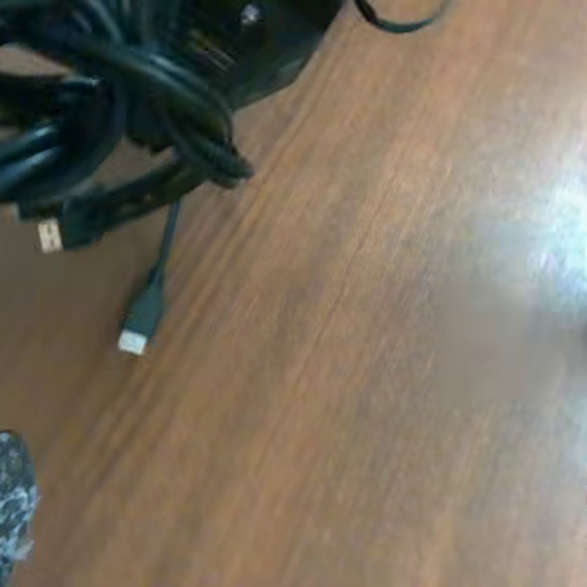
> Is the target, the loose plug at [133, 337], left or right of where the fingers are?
Left
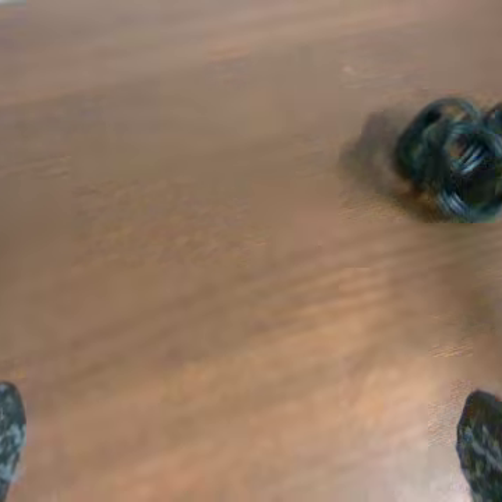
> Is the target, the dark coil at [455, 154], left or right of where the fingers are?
Right
